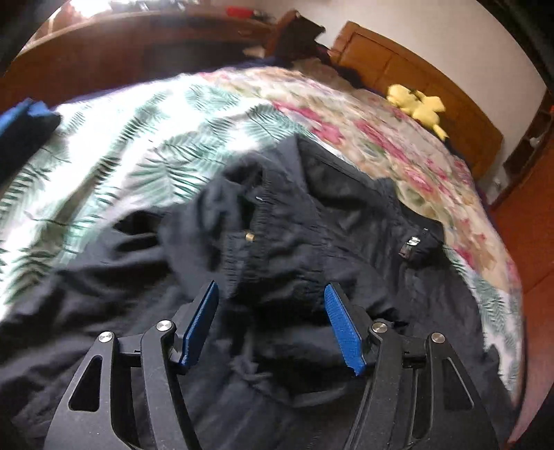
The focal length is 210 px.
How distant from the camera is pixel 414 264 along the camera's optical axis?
0.250 m

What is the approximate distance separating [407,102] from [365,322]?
1.425 metres

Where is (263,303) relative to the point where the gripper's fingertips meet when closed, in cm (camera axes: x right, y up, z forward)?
(-0.6, -1.5, 1.4)

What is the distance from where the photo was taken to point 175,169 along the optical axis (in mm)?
234

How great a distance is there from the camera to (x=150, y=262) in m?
0.151

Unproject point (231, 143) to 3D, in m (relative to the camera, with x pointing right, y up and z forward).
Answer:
(-0.059, 0.130, 0.301)

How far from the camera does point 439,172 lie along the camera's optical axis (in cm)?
69.8

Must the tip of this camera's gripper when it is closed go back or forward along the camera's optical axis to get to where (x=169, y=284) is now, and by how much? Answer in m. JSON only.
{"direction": "forward", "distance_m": 0.020}

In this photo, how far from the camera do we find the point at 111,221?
16.5cm

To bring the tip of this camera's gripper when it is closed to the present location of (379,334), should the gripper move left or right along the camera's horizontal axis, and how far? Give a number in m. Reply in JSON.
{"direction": "right", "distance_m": 0.039}

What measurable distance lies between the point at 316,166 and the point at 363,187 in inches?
3.29

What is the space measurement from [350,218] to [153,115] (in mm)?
359

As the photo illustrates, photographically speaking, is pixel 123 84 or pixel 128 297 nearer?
pixel 128 297

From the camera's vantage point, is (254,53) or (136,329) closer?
(136,329)

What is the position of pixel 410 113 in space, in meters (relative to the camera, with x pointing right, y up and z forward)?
(0.854, 0.706, 0.950)

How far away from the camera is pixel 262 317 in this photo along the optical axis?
15.4 cm

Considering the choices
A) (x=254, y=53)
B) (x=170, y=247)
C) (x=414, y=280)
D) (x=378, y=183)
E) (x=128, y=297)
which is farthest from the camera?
(x=254, y=53)

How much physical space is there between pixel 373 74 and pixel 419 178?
1089mm

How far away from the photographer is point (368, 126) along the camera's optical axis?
0.647 meters

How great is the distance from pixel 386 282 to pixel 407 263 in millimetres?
64

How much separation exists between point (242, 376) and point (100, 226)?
0.602 feet

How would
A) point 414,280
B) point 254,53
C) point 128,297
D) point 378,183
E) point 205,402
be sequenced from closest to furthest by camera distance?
point 205,402 < point 128,297 < point 414,280 < point 378,183 < point 254,53

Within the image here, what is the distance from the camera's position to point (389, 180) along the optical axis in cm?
33.5

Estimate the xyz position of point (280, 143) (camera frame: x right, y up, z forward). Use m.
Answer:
(0.013, 0.115, 0.270)

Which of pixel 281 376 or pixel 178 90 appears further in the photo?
pixel 178 90

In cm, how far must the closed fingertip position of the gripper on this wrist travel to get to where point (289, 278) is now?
1.8

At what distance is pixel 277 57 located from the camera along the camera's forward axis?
0.810m
